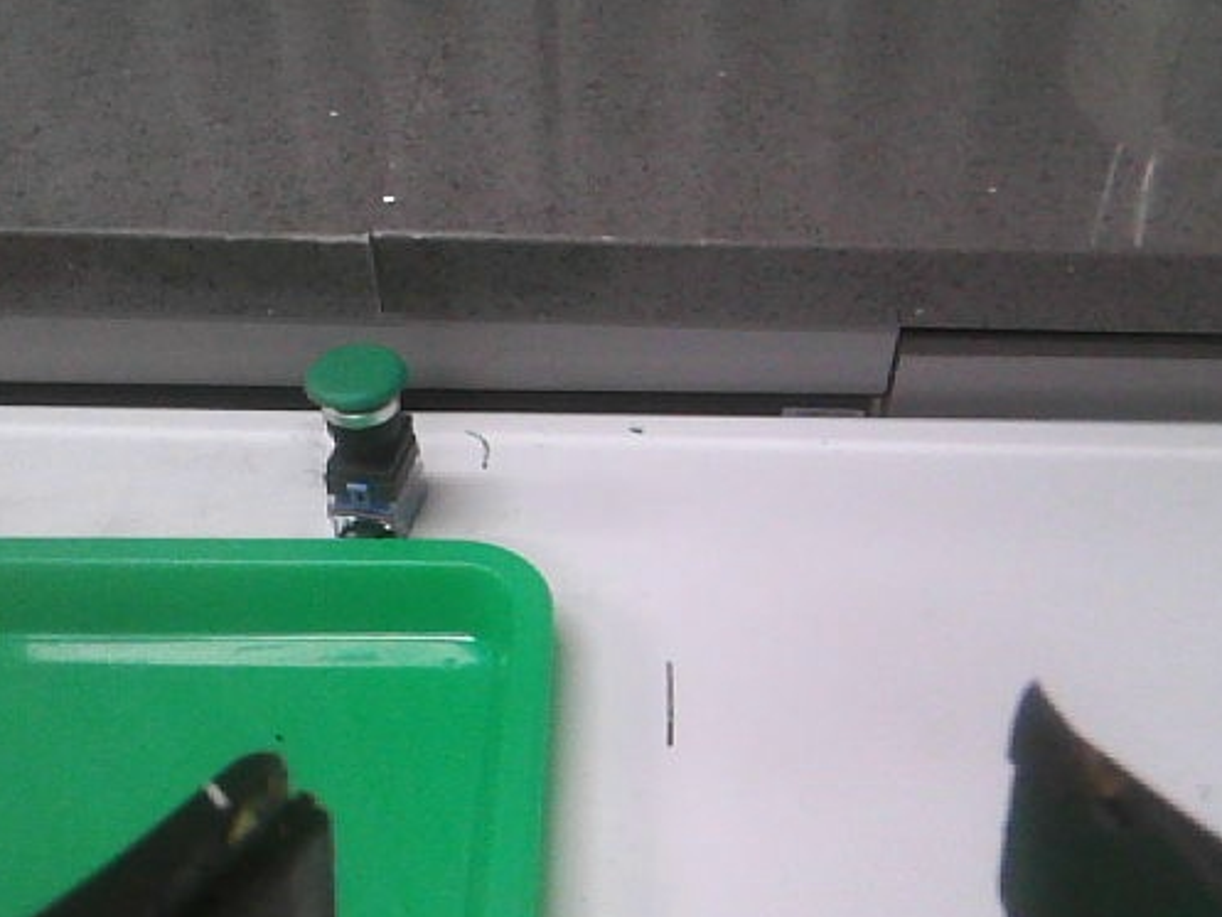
Q: Ignore everything else; how wide is the green button at (355,379)? Answer in centimeters. No need to be exact.
A: 4 centimetres
Q: Kindly provide the distance between the green button at (355,379) and the green tray at (65,687). Answer in centimeters. No need to be exact.
A: 15 centimetres
